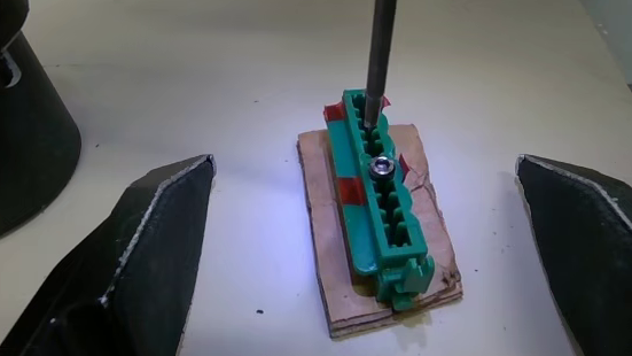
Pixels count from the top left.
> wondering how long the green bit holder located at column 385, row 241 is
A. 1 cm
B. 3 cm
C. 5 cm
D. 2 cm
C
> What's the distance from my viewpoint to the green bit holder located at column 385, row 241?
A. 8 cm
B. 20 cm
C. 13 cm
A
